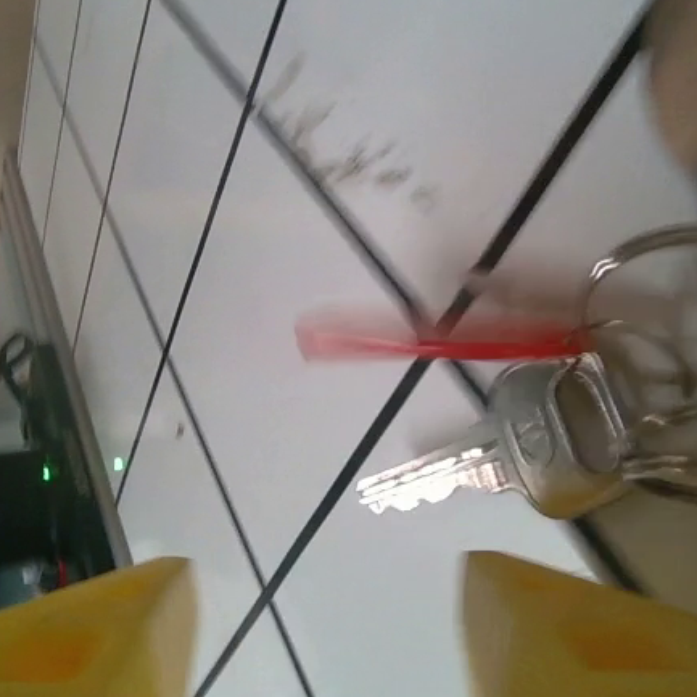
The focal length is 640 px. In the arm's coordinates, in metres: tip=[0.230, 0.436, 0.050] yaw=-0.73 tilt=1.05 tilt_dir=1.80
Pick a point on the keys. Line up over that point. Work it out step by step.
Keys: pixel (506, 451)
Where the gripper would land: (488, 549)
Offset right in the image ≈ 0.005 m
Offset up in the image ≈ 0.018 m
Image right, in the arm's axes = (cos(yaw), sin(yaw)) = (cos(-0.73), sin(-0.73)) = (0.745, -0.667)
Image up, in the arm's axes = (-sin(yaw), cos(yaw)) = (0.667, 0.745)
Move = offset right × image right + offset up × image up = 0.005 × (0.745, -0.667) + 0.018 × (0.667, 0.745) = (0.016, 0.010) m
Goal = tip + move = (0.230, 0.436) + (0.016, 0.010) = (0.246, 0.446) m
Length of the move = √(0.016² + 0.010²) = 0.019 m
Already lined up (within 0.02 m)? 0.019 < 0.02, so yes
